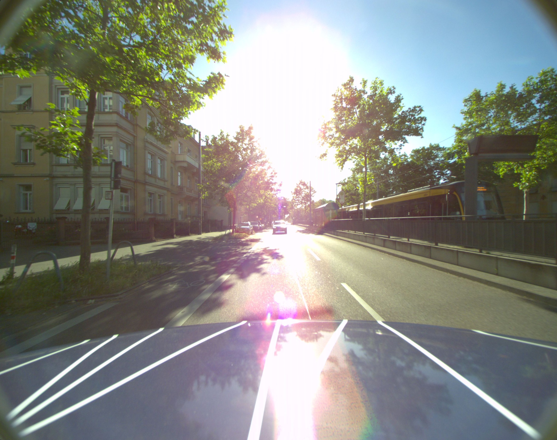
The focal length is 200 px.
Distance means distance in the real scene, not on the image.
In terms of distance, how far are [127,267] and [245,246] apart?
25.5 feet

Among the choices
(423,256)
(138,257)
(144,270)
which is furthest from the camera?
(138,257)

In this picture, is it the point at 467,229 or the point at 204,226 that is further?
the point at 204,226

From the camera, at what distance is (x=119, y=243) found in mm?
14087

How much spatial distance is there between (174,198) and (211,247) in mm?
15867

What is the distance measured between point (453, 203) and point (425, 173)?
36.1m

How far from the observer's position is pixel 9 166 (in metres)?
15.6

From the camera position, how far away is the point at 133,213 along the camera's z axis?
57.6ft

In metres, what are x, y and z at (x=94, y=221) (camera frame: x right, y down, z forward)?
(-14.81, -0.07, 15.69)

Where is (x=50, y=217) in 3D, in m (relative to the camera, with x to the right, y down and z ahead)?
(-18.31, -0.39, 15.64)

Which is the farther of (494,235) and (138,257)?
(138,257)

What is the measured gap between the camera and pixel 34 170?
15544 mm

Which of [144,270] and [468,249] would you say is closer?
[468,249]

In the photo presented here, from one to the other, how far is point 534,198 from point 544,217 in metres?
3.33

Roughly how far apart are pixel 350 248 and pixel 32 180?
24.7m

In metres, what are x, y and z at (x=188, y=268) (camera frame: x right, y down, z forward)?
(-3.47, 1.75, 7.47)

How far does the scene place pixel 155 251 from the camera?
36.8 ft

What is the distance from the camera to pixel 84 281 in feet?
15.0

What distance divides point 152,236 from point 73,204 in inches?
290

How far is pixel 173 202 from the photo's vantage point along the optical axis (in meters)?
24.8

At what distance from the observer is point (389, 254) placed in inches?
345

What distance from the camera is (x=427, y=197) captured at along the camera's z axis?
11836mm

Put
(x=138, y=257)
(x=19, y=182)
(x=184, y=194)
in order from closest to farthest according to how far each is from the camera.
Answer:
(x=138, y=257)
(x=19, y=182)
(x=184, y=194)
